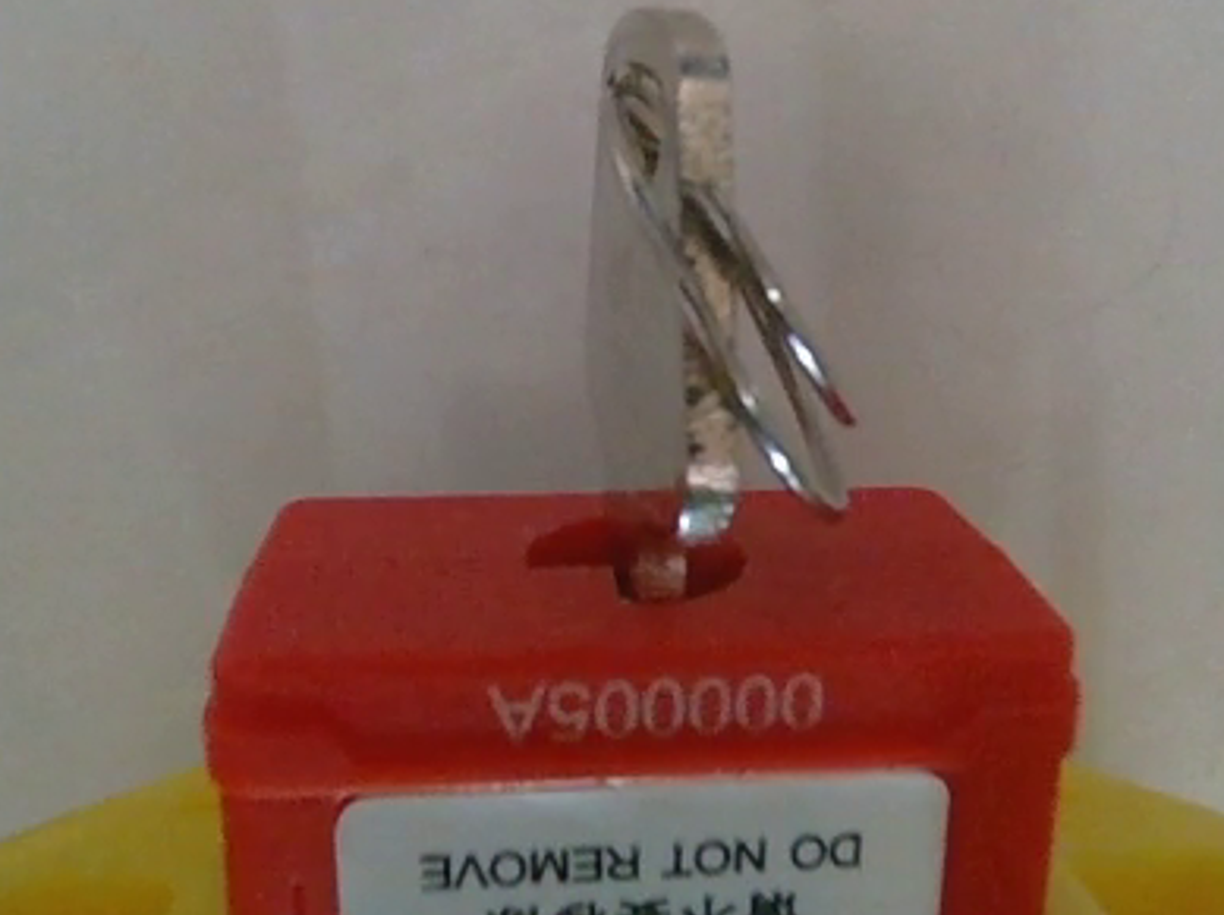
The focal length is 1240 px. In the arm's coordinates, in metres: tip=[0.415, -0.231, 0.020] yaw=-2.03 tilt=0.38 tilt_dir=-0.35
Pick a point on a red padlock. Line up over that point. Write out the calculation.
Red padlock: pixel (640, 797)
Where the gripper would land: (629, 798)
Offset right in the picture ~ 0.001 m
Offset up in the picture ~ 0.015 m
Picture right, in the arm's axes = (cos(yaw), sin(yaw)) = (cos(-2.03), sin(-2.03)) = (-0.443, -0.896)
Picture up, in the arm's axes = (-sin(yaw), cos(yaw)) = (0.896, -0.443)
Move = offset right * picture right + offset up * picture up = 0.001 * (-0.443, -0.896) + 0.015 * (0.896, -0.443) = (0.013, -0.008) m
Target = tip + move = (0.415, -0.231) + (0.013, -0.008) = (0.428, -0.239) m
Distance to move = sqrt(0.013**2 + (-0.008)**2) = 0.015 m
Lined up before moving (within 0.02 m)? 0.015 < 0.02, so yes
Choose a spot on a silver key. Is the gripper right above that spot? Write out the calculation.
Silver key: pixel (662, 293)
Where the gripper would land: (629, 798)
Offset right in the picture ~ 0.003 m
Offset up in the picture ~ 0.038 m
Picture right, in the arm's axes = (cos(yaw), sin(yaw)) = (cos(-2.03), sin(-2.03)) = (-0.443, -0.896)
Picture up, in the arm's axes = (-sin(yaw), cos(yaw)) = (0.896, -0.443)
Move = offset right * picture right + offset up * picture up = 0.003 * (-0.443, -0.896) + 0.038 * (0.896, -0.443) = (0.033, -0.020) m
Target = tip + move = (0.415, -0.231) + (0.033, -0.020) = (0.448, -0.251) m
Distance to move = sqrt(0.033**2 + (-0.020)**2) = 0.039 m
Lined up (within 0.02 m)? 0.039 >= 0.02, so no
